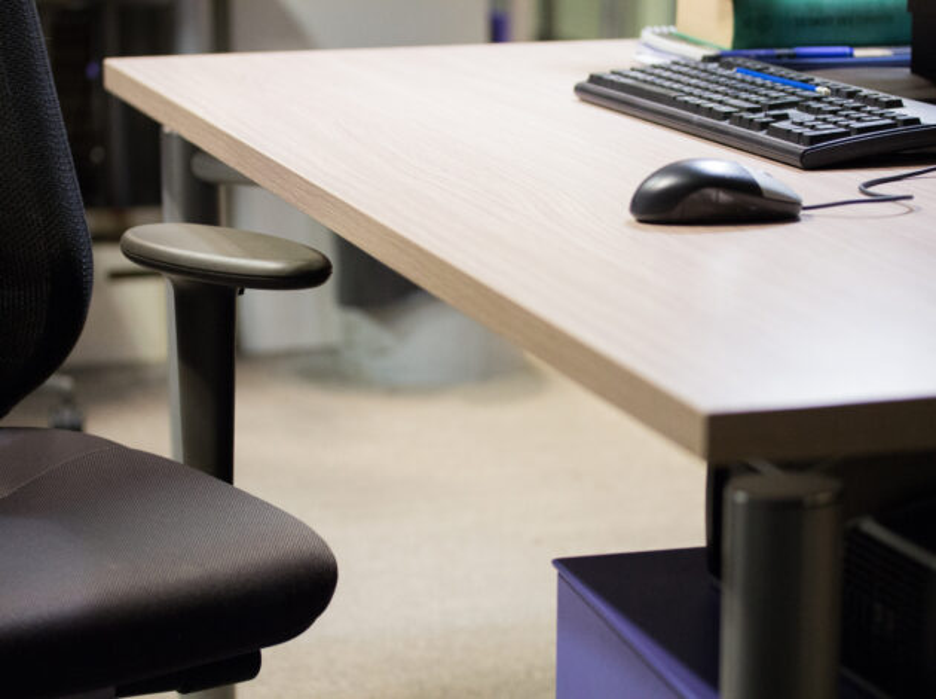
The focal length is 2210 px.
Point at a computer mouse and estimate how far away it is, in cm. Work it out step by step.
Position in the image: (712, 194)
Opposite edges: (635, 192), (801, 200)
Size in the image = √((801 − 635)² + (200 − 192)²) = 166 px
Physical size ≈ 12.2 cm
Distance from the camera = focal length × physical size / size in the image = 2210 × 12.2 / 166 = 162.4 cm
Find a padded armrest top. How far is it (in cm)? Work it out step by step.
Position in the image: (225, 256)
Opposite edges: (121, 241), (330, 271)
Size in the image = √((330 − 121)² + (271 − 241)²) = 211 px
Physical size ≈ 17.7 cm
Distance from the camera = focal length × physical size / size in the image = 2210 × 17.7 / 211 = 185.4 cm
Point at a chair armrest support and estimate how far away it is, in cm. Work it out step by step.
Position in the image: (213, 316)
Opposite edges: (201, 470), (222, 229)
Size in the image = √((222 − 201)² + (470 − 229)²) = 242 px
Physical size ≈ 20.7 cm
Distance from the camera = focal length × physical size / size in the image = 2210 × 20.7 / 242 = 189.0 cm
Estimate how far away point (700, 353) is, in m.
1.354
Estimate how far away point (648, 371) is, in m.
1.326
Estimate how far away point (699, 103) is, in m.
1.971
